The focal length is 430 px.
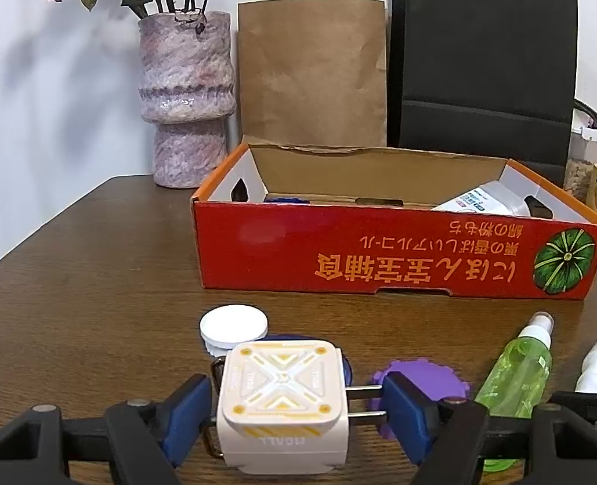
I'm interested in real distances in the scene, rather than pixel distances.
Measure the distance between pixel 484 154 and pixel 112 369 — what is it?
511mm

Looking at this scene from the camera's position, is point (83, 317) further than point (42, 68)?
No

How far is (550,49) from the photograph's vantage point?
0.473 m

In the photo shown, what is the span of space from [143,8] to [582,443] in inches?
24.04

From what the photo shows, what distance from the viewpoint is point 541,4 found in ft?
1.482

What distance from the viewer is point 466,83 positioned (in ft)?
1.662

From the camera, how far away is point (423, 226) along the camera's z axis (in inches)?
11.54

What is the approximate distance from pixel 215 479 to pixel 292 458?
0.232ft

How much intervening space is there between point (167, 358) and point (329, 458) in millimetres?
155

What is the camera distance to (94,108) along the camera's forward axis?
64.4cm

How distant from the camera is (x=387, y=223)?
0.294 metres

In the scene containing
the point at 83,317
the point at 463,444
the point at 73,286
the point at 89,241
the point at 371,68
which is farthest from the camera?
the point at 371,68

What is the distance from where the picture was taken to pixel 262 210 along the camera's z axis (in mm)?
294

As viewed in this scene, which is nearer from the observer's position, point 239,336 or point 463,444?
point 463,444

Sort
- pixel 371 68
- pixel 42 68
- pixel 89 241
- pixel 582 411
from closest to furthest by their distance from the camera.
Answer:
1. pixel 582 411
2. pixel 89 241
3. pixel 371 68
4. pixel 42 68

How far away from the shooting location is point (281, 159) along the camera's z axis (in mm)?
510

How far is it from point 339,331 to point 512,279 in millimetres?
147

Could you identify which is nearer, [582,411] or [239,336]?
[582,411]

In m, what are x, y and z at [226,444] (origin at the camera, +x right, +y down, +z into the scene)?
(-0.022, 0.062, 0.122)

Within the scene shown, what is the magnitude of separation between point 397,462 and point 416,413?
0.094m

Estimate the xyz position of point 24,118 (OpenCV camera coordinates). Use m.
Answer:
(-0.494, -0.234, 0.650)

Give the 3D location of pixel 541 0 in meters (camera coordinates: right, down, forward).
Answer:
(0.324, -0.334, 0.449)

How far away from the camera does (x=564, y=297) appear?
31.4 centimetres
